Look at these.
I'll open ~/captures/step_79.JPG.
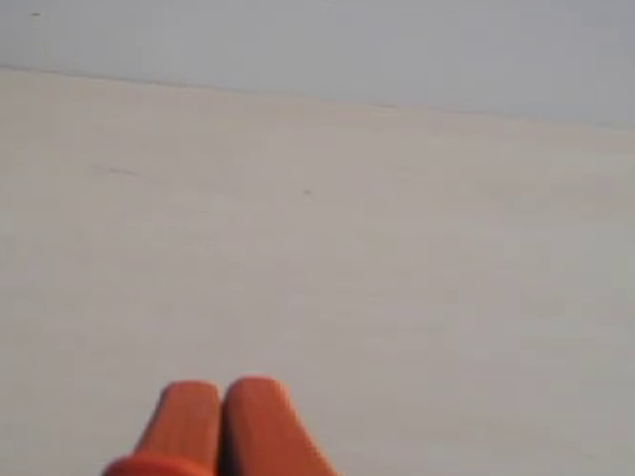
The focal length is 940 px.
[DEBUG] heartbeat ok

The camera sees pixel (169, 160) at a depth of 59.5 centimeters.
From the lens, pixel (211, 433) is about 10.1 centimeters away.
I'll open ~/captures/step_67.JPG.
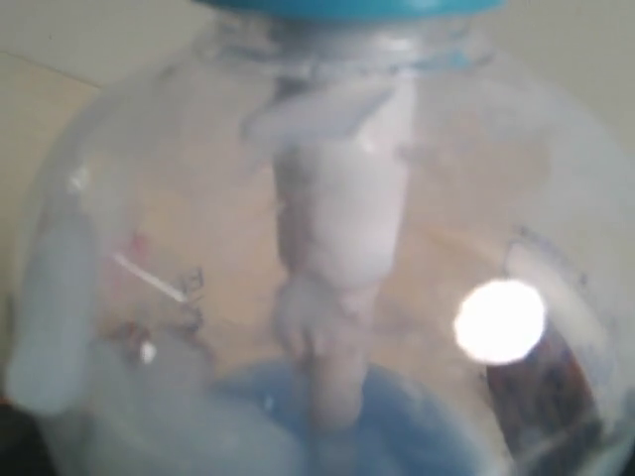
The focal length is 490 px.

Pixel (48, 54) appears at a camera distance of 51.3 centimeters.
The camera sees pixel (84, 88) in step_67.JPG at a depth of 49.9 centimeters.
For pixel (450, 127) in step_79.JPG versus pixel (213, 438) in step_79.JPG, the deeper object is pixel (450, 127) in step_79.JPG.
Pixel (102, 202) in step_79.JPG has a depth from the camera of 54.0 centimeters.
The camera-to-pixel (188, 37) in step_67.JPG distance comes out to 39.9 centimeters.
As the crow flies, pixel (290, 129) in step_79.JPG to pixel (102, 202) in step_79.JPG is 17.1 centimeters.
